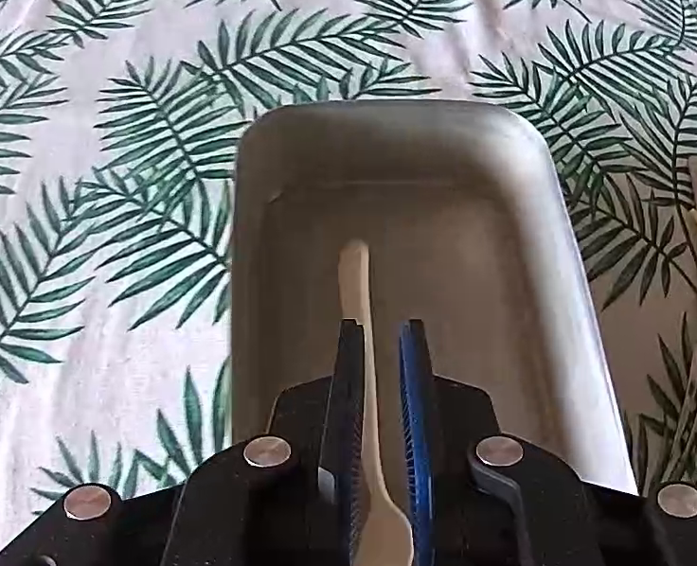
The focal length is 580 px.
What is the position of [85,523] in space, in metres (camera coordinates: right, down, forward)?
(-0.036, 0.035, 0.071)

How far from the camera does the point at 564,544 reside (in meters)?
0.065

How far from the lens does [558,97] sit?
0.992 ft

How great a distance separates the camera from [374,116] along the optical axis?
229 millimetres

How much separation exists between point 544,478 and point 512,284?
0.591 ft

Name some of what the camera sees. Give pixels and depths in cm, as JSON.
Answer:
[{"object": "grey tray", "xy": [564, 270], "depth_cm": 20.6}]

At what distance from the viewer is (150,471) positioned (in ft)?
0.689

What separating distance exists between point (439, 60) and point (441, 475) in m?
0.279

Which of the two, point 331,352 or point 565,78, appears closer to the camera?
point 331,352

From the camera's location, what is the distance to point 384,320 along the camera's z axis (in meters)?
0.240

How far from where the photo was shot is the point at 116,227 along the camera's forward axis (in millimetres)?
255

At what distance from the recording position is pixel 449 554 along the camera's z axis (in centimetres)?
7.2

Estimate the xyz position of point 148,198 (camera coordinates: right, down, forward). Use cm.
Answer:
(-9.5, -3.8, 26.3)

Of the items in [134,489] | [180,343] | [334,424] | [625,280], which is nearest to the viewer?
[334,424]

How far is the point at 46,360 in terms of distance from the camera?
22.6 cm

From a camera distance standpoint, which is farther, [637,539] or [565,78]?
[565,78]

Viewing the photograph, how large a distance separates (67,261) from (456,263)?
0.176 meters

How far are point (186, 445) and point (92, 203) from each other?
0.410 ft
